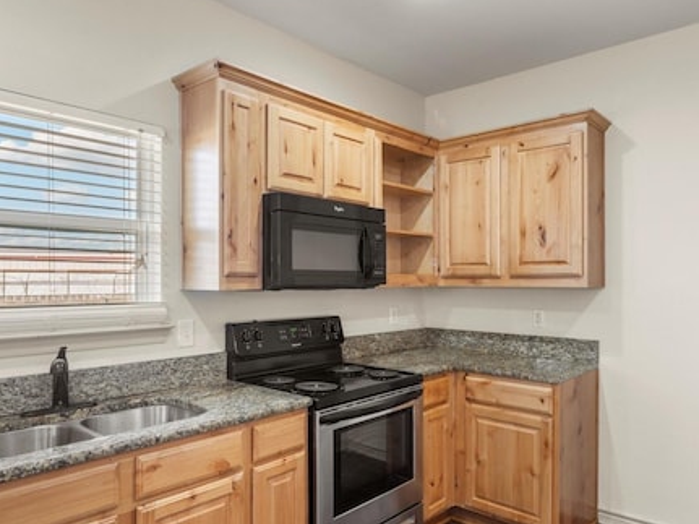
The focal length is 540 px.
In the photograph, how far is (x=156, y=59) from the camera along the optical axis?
2.44 m

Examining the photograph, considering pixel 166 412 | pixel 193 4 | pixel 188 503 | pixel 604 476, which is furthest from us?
pixel 604 476

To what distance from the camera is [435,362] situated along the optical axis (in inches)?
123

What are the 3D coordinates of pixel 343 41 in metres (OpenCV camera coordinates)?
(-0.03, -1.26, 3.09)

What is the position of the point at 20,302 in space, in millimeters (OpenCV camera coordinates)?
(-1224, 153, 2021)

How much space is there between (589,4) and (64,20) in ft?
7.73

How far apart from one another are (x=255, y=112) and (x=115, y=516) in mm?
1676

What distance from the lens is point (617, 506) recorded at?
3001mm

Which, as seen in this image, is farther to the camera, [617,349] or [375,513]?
[617,349]

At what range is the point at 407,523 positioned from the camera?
2.63m

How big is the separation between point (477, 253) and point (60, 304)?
226 cm

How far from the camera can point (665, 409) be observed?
2.86m

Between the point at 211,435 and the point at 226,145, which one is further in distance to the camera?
the point at 226,145

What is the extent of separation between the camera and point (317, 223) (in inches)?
103

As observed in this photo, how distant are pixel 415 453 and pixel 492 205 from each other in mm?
1513

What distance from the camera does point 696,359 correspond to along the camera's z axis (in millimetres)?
2764

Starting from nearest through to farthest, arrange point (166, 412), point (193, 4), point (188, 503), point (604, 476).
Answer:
point (188, 503)
point (166, 412)
point (193, 4)
point (604, 476)

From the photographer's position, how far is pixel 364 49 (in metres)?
3.19

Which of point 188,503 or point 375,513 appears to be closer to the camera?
point 188,503

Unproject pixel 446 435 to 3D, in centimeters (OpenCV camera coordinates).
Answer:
(55, 98, 297)

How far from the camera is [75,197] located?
2.20m

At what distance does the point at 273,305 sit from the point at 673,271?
85.5 inches

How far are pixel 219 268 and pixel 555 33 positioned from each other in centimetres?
220
